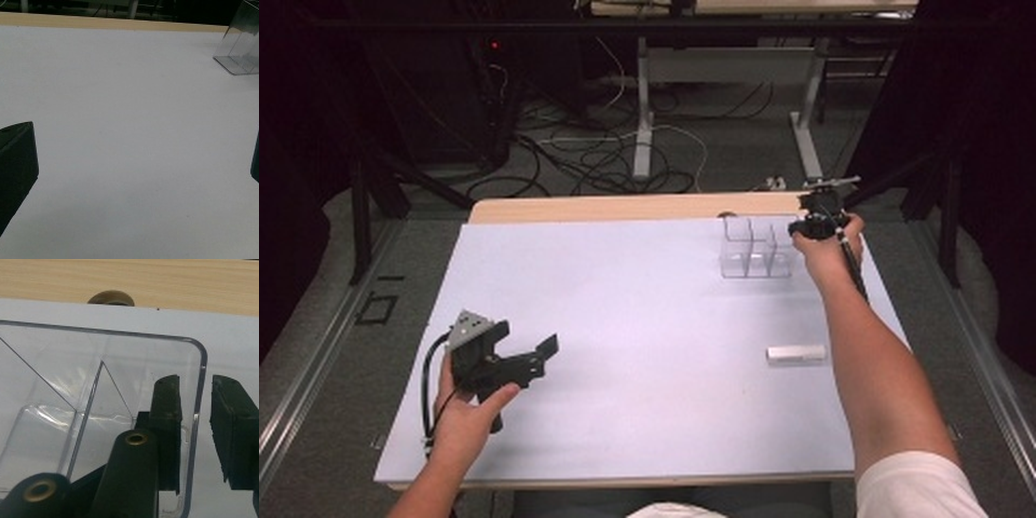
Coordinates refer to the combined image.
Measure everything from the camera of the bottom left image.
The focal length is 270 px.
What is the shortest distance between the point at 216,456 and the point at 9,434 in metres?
0.15

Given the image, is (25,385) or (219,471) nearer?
(219,471)

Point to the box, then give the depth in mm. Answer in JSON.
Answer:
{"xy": [35, 419], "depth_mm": 204}

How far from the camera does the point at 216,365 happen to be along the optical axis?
19.7 centimetres

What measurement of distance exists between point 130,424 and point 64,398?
0.05 metres

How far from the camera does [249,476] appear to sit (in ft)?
0.23

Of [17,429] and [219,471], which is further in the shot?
[17,429]

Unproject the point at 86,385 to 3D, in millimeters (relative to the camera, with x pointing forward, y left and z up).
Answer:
(206, 31, 2)

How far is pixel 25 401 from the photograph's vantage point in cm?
21.3

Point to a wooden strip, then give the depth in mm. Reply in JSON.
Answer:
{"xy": [158, 277], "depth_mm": 277}

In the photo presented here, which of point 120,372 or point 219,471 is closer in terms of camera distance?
point 219,471

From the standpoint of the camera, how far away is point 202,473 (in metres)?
0.17

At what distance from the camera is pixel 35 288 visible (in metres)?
0.30

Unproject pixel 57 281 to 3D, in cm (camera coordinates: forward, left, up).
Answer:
(29.6, 7.5, 11.5)

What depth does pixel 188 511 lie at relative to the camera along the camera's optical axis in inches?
6.25

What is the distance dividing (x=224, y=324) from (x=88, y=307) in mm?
120

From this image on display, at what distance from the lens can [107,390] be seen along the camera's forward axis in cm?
20.1

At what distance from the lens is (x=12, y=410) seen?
0.21 meters

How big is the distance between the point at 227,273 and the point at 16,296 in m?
0.22
